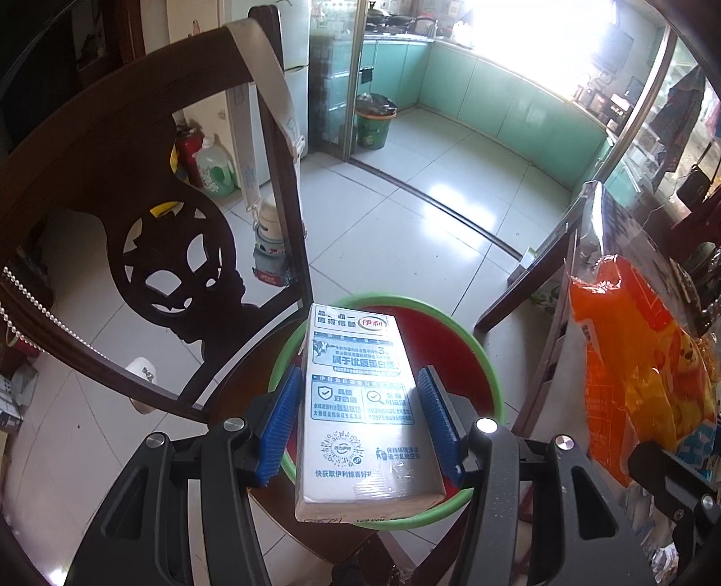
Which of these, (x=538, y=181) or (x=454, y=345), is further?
(x=538, y=181)

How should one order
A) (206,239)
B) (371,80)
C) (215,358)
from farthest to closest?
(371,80)
(215,358)
(206,239)

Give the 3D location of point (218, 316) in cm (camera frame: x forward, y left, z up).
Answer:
(38.0, 21.5, -2.0)

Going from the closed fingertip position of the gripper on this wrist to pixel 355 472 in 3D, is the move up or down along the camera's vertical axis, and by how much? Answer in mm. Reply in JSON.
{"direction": "down", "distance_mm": 21}

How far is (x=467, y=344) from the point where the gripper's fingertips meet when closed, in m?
0.20

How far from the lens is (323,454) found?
8.3cm

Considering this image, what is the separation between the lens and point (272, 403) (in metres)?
0.09

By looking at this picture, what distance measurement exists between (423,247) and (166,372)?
1210mm

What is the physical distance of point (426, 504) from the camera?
8.1cm

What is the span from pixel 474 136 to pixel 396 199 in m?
1.38

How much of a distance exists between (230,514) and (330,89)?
1.70 meters

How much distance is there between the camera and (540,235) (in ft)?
4.64

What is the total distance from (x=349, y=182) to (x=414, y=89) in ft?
4.88

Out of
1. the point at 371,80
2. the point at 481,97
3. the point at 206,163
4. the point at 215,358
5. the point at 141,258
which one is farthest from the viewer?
the point at 481,97

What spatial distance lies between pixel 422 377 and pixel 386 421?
0.084ft

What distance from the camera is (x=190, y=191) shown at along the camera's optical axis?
247mm

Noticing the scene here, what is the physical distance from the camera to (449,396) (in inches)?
3.79

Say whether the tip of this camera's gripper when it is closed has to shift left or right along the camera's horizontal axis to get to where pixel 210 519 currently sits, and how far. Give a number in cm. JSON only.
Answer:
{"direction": "left", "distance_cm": 3.3}

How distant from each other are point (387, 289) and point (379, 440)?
1019 millimetres

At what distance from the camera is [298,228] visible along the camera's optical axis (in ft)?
1.32

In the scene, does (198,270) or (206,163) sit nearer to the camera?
(198,270)

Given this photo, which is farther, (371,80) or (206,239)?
(371,80)

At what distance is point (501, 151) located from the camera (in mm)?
1925

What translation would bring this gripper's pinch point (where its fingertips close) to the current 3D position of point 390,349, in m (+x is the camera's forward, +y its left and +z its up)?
(0.007, -0.015, 0.012)

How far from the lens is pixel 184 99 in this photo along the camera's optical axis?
17.4 cm

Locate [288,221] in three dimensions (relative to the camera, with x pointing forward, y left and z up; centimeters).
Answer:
(38.4, 10.7, 12.1)

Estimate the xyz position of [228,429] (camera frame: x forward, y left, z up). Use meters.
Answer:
(0.071, 0.040, -0.038)
